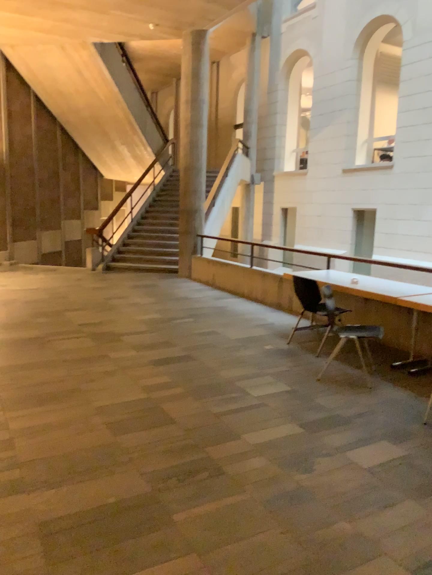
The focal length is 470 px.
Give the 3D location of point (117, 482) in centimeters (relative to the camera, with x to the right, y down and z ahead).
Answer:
(-56, 110, 263)

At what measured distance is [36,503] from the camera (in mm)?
2432

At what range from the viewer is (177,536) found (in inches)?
87.3

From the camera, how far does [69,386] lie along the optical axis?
3.94 meters

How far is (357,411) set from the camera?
12.0 feet

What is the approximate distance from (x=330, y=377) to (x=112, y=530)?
2.61 meters

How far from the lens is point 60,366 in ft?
14.4

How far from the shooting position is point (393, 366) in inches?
183

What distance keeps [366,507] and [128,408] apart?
1833mm

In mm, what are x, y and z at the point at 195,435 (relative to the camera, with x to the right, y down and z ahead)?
(-143, 1014, 3188)

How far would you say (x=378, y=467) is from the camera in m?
2.85

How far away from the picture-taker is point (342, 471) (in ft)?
9.18

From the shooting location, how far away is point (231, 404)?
12.2 ft

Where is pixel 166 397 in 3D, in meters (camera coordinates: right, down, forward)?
(-0.41, 0.90, 3.79)

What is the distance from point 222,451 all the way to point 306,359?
2.05 m

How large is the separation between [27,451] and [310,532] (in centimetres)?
175
